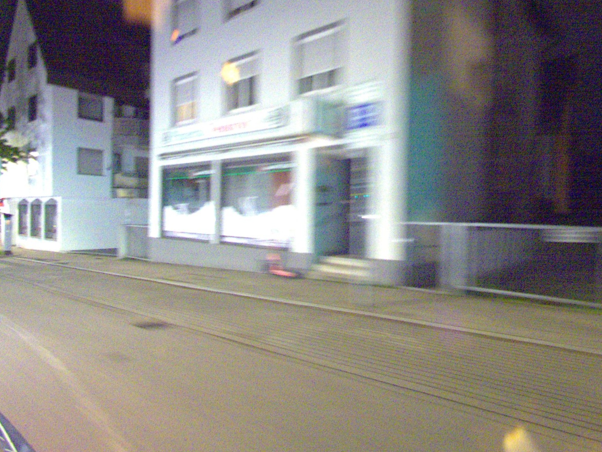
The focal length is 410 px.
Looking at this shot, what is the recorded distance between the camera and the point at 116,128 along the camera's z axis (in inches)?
928

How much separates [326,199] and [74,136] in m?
17.4

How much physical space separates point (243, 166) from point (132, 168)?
51.0 ft

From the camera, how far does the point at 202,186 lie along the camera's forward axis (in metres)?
16.9

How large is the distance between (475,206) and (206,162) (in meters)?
8.42

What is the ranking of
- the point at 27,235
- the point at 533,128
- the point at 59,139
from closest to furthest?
the point at 533,128 < the point at 59,139 < the point at 27,235

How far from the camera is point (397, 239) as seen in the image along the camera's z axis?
28.4 feet

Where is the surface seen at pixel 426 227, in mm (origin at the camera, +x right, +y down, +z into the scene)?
(2985, 41, 9619)

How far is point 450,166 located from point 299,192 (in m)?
3.98

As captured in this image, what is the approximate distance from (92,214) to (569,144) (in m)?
36.3

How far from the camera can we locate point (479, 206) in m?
12.2

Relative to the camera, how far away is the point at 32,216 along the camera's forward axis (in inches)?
1007

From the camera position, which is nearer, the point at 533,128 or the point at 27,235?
the point at 533,128

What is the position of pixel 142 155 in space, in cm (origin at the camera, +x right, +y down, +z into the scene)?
(-968, -419, 2591)

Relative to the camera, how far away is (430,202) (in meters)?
9.73

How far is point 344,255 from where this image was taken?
11005 mm

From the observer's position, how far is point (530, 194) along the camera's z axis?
16.5 metres

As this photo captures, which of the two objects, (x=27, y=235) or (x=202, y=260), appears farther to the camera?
(x=27, y=235)

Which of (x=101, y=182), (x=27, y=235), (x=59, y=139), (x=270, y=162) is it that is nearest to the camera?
(x=270, y=162)

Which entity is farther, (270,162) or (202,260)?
(202,260)

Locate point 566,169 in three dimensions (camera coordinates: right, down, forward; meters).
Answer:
(22.07, -4.51, 32.99)

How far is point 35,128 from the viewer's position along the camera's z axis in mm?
23311

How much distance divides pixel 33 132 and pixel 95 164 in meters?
3.94
